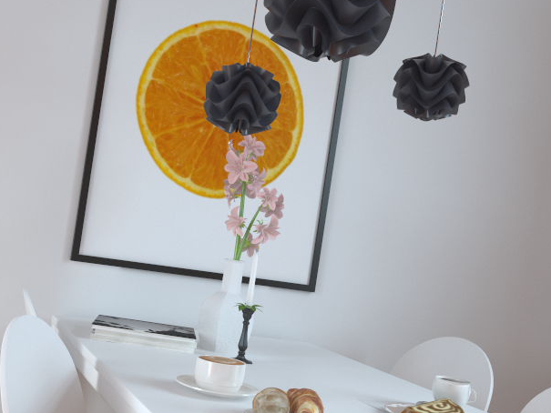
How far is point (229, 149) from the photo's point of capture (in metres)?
2.17

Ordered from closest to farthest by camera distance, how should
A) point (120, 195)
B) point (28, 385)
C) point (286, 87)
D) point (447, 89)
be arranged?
point (28, 385), point (447, 89), point (120, 195), point (286, 87)

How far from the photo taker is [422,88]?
1.94 meters

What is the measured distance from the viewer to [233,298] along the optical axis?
2.08 meters

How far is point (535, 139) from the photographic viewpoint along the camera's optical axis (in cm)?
299

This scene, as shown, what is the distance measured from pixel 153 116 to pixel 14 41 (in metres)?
0.46

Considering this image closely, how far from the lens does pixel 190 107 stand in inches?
96.9

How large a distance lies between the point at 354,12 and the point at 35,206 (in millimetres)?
1084

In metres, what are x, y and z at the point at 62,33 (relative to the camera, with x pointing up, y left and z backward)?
(0.50, 0.62, -2.31)

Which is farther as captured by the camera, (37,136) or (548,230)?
(548,230)

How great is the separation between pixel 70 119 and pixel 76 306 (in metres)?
0.55

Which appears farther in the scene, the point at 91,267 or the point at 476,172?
the point at 476,172

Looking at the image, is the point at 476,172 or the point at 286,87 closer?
the point at 286,87

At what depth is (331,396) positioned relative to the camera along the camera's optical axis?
1690mm

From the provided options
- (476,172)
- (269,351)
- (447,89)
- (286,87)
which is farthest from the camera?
(476,172)

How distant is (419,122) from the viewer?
9.18 ft

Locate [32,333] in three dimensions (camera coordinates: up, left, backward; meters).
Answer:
(-0.24, 0.45, -1.46)

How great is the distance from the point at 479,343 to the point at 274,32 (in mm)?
1544

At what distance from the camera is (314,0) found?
1772mm

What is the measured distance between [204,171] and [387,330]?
0.84m

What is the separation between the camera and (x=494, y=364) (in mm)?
2940

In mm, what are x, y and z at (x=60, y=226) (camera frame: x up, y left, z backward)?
(-57, 628, -2314)

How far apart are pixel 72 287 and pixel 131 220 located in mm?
266
